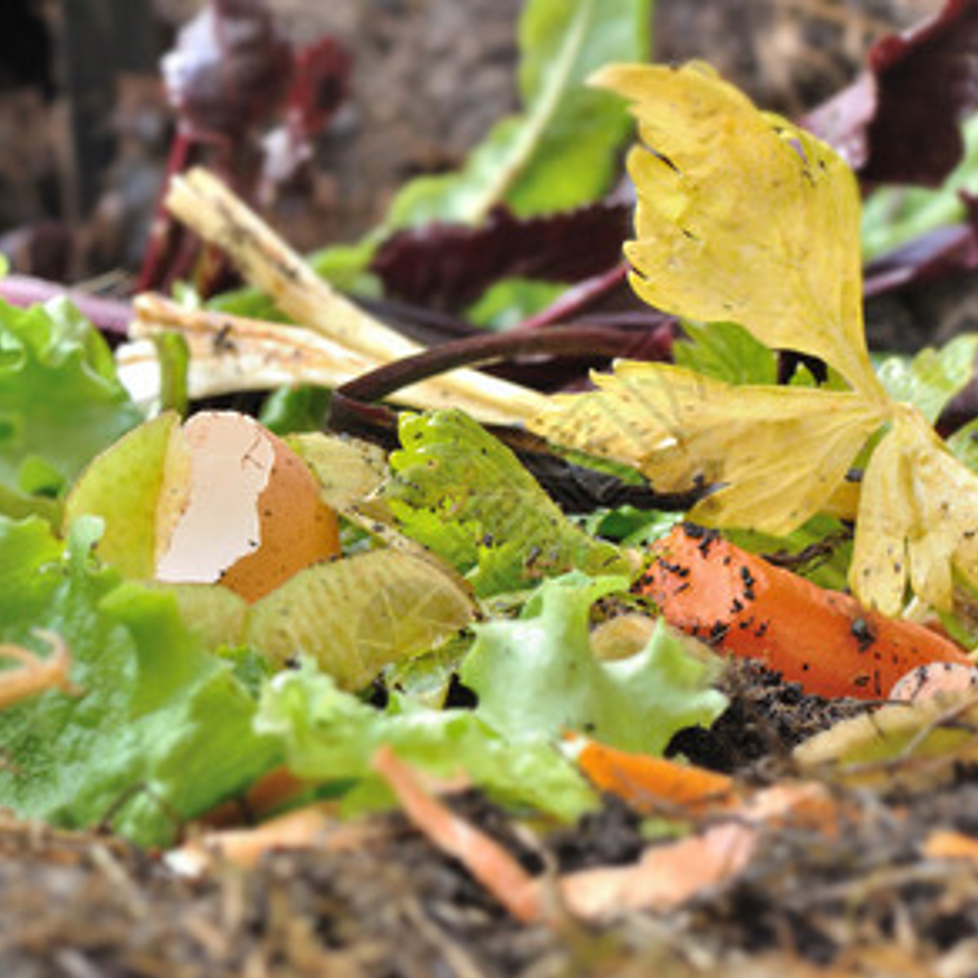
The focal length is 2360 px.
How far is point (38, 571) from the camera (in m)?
0.484
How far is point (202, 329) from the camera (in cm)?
63.1
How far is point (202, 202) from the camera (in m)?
0.687
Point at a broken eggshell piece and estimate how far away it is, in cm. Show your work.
Position in the image: (239, 510)
Endpoints: (185, 423), (293, 574)
Apparent span = √((293 - 185)² + (574 - 423)²) = 186 px
True span ≈ 4.1 cm
Distance = focal length · true span / apparent span = 2360 · 4.1 / 186 = 52.0 cm
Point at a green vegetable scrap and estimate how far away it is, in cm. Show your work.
Position in the image: (413, 738)
Endpoints: (259, 711), (591, 792)
Apparent span = √((591 - 259)² + (792 - 711)²) = 342 px
True span ≈ 6.2 cm
Distance = focal length · true span / apparent span = 2360 · 6.2 / 342 = 42.8 cm
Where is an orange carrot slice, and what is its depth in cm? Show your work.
Position in the image: (785, 617)
Endpoints: (648, 571), (962, 661)
Apparent span = √((962 - 648)² + (661 - 571)²) = 327 px
True span ≈ 7.2 cm
Distance = focal length · true span / apparent span = 2360 · 7.2 / 327 = 52.0 cm
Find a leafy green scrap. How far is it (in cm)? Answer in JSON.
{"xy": [51, 741], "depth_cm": 46.5}
